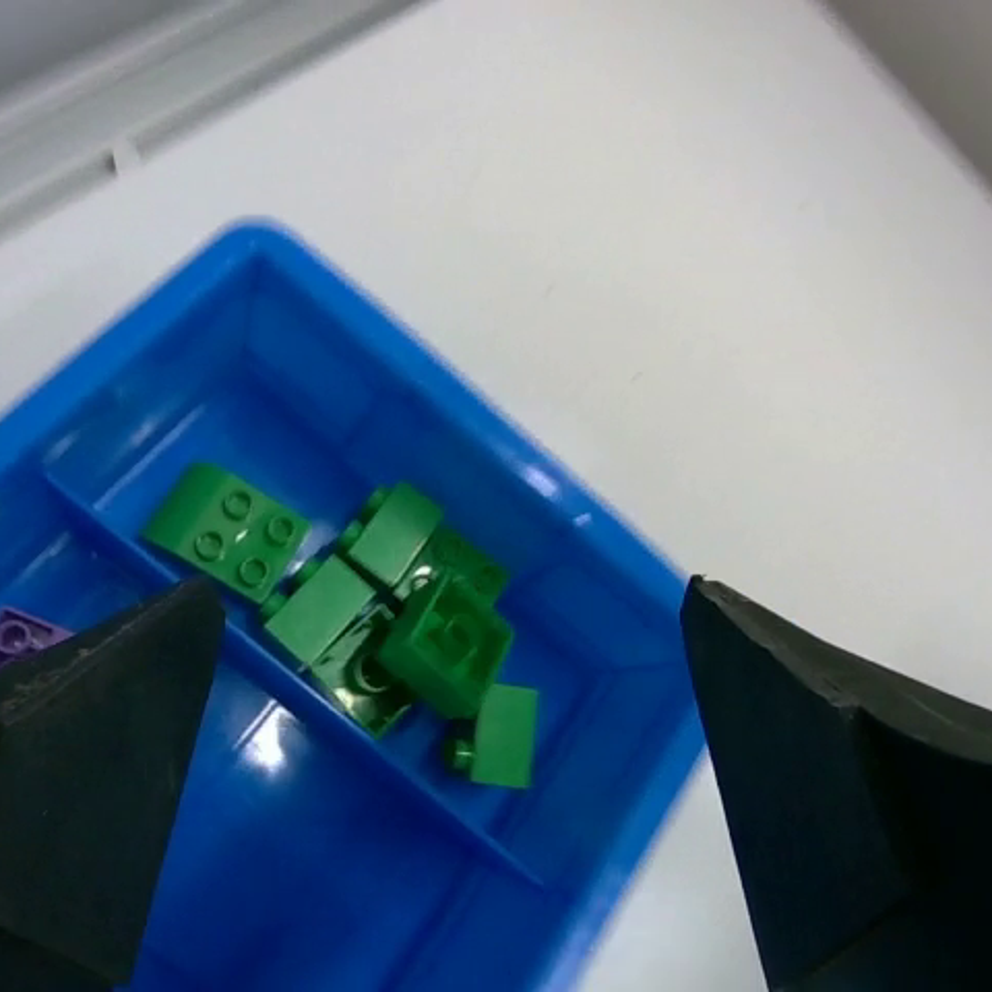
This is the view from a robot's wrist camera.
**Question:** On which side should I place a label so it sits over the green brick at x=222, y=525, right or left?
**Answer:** Left.

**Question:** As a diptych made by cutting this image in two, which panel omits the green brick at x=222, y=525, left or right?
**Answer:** Right.

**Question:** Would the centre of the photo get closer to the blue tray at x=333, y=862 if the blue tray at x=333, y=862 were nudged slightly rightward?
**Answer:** Yes.

